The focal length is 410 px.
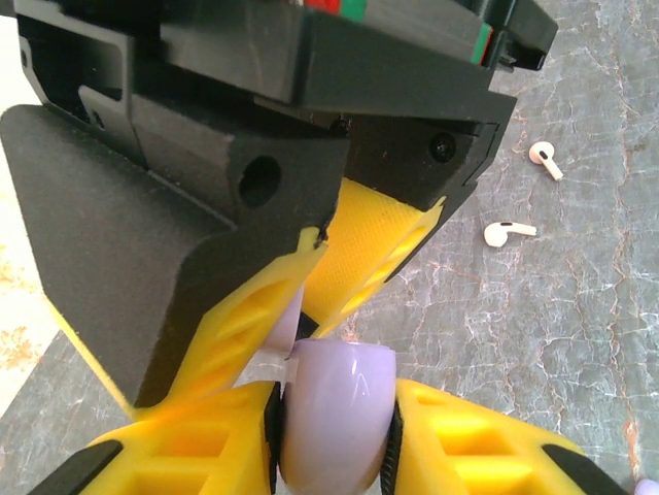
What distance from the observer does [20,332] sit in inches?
17.17

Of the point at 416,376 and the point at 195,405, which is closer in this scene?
the point at 195,405

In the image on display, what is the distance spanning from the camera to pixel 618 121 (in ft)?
0.930

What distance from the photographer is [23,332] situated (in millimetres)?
439

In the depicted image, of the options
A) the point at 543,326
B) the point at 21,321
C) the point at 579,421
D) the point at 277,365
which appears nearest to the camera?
the point at 579,421

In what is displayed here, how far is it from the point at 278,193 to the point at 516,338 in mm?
248

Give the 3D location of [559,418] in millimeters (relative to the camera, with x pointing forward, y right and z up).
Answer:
(225, 132, -95)

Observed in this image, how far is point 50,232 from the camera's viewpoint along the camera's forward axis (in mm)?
66

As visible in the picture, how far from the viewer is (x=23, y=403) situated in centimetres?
43.6

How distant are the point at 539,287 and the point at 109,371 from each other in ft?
0.854

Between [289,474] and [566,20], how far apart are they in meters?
0.414

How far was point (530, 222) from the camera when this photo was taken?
0.918 feet

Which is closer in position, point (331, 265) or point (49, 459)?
point (331, 265)

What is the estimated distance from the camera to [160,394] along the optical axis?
0.205 feet

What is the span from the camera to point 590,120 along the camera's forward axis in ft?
0.961

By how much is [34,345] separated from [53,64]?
1.616 ft

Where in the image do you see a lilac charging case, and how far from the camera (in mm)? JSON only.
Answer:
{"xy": [336, 428], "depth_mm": 70}

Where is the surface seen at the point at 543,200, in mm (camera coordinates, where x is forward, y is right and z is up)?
(282, 153, 34)
